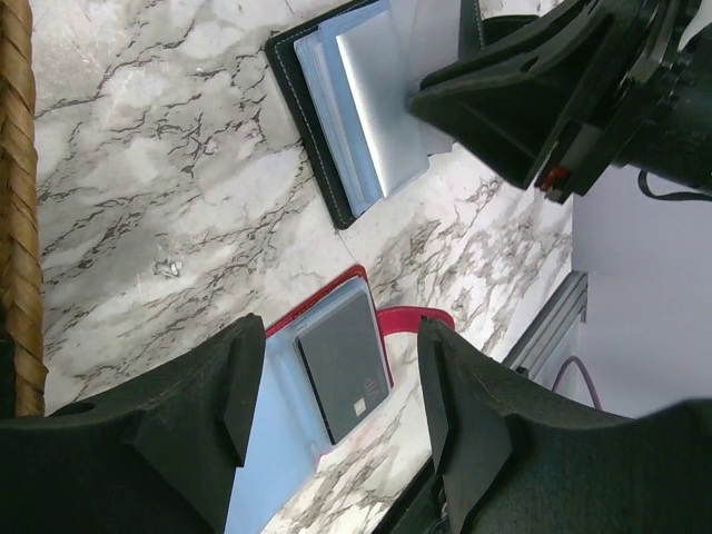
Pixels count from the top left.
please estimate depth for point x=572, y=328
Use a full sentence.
From the viewpoint of this photo, point x=572, y=328 is 0.651 metres away.
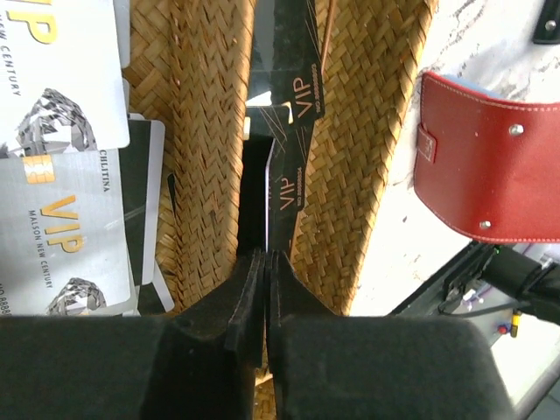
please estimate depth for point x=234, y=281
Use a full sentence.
From the viewpoint of this photo, point x=234, y=281 is 0.104 metres away.
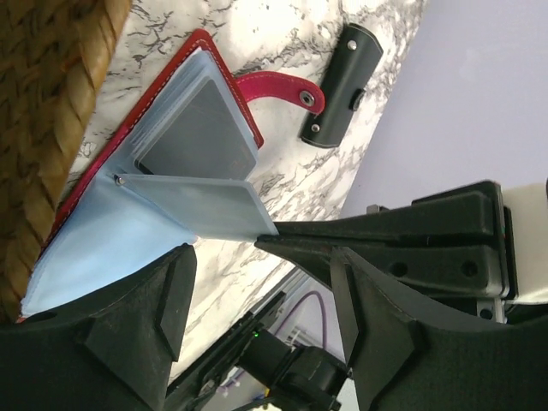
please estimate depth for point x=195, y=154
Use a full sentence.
From the viewpoint of this photo, point x=195, y=154 is 0.191 metres away.
